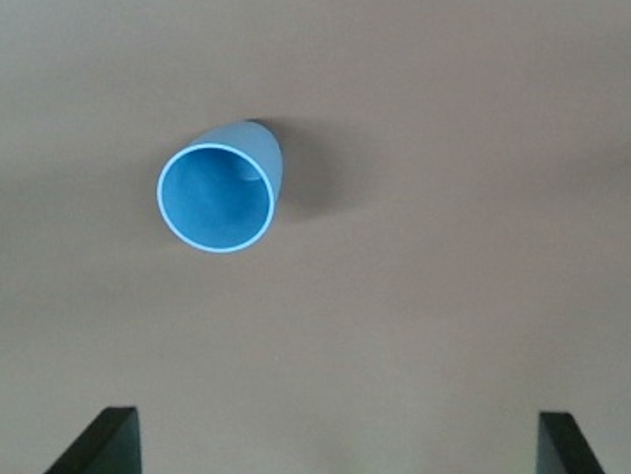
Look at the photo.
For alignment with the cup near (x=220, y=187), how should the TCP move sideways and vertically in the tool frame? Left 11.7 cm, up 1.4 cm.
What distance along the pointing axis separates the jaws from the cup near (x=220, y=187)? About 36.5 cm.
